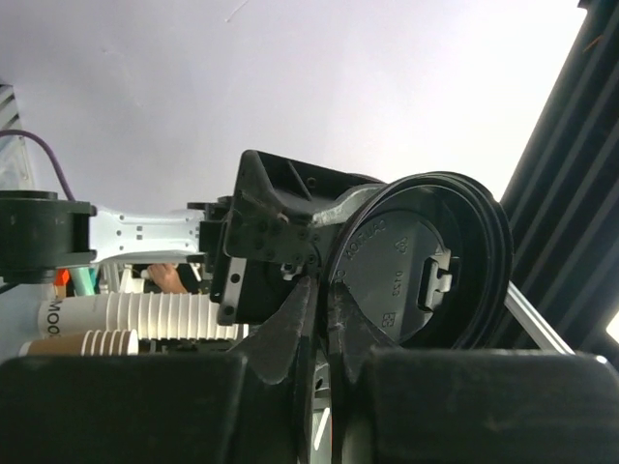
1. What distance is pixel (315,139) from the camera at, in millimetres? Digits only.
734
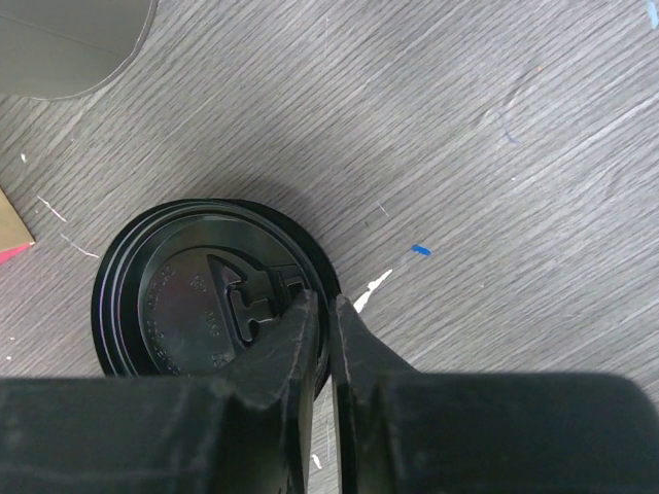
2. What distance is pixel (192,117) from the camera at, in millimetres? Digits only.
184
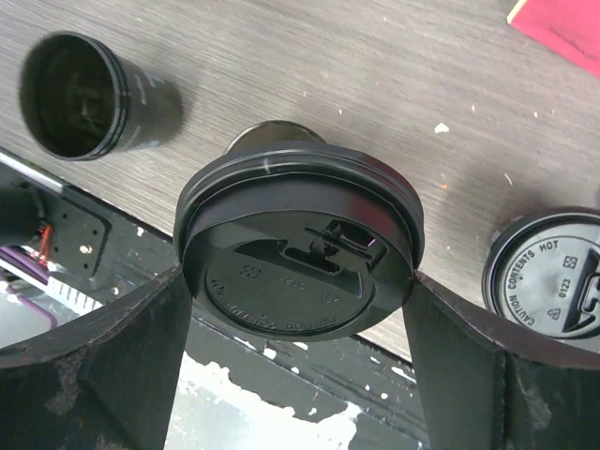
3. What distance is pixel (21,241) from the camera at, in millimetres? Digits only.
415
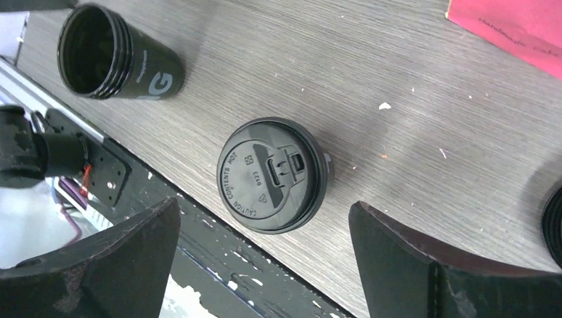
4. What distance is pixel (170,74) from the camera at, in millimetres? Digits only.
354
